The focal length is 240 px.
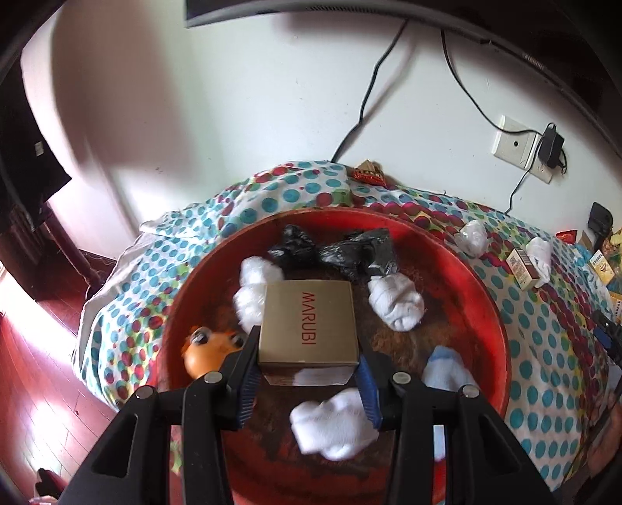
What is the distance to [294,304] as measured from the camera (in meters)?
0.110

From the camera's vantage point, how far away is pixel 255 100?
1.131ft

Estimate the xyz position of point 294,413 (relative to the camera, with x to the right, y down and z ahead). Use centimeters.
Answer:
(-0.9, 10.5, 15.0)

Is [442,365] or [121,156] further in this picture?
[121,156]

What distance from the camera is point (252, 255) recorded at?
0.270 meters

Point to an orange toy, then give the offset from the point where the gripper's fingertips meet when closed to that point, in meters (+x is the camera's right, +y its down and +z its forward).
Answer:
(208,350), offset (-0.073, 0.026, 0.031)

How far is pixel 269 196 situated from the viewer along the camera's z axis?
1.098 feet

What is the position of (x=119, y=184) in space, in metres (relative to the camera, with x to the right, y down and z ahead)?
(-0.604, -0.270, 0.558)

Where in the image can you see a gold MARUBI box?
(309,326)

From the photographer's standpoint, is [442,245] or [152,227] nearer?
[442,245]

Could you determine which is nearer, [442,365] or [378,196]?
[442,365]

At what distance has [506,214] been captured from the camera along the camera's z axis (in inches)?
14.66

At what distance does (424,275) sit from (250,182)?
30.8 cm

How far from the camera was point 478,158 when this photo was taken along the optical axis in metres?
0.322

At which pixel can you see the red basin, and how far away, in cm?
[494, 311], 18.9 cm

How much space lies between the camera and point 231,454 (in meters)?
0.144

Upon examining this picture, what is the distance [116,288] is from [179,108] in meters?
0.419

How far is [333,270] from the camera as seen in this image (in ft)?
0.886

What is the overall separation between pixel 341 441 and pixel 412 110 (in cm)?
44.0

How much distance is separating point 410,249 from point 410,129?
22.3 centimetres
